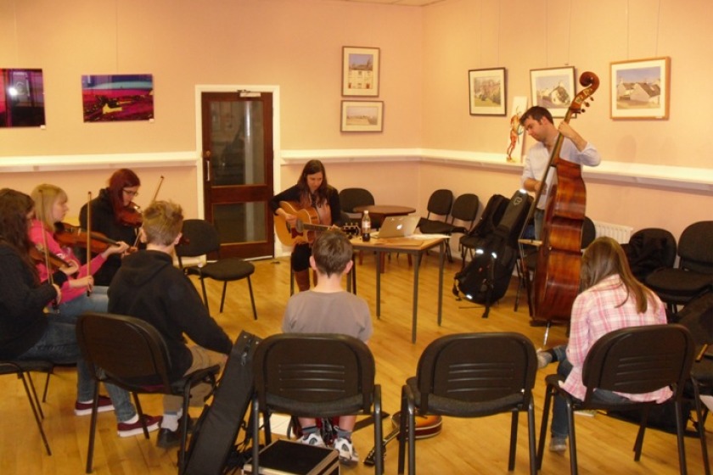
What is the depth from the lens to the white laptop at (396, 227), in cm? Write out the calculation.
Edge pixels: (379, 228), (417, 224)
Physical size parallel to the image plane ≈ 30.0 cm
Apparent size = √((417 − 379)² + (228 − 224)²) = 38 px
Focal length ≈ 760 px
Depth = focal length × physical size ÷ apparent size = 760 × 30.0 ÷ 38 = 600.0 cm
